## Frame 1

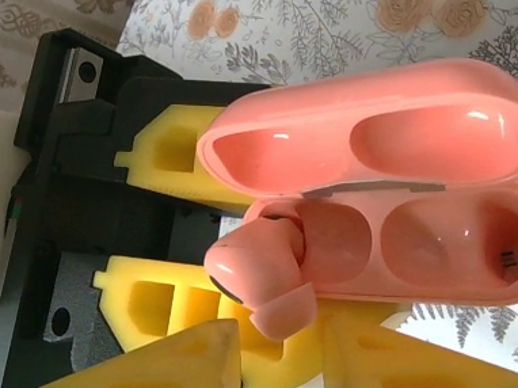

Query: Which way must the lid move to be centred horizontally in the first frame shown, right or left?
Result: left
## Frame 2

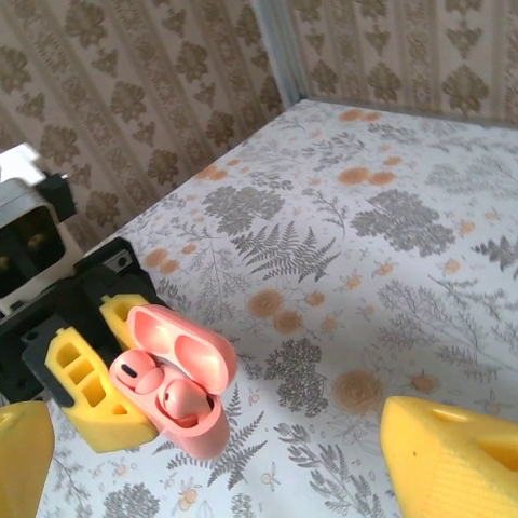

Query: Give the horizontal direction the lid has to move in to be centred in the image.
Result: right
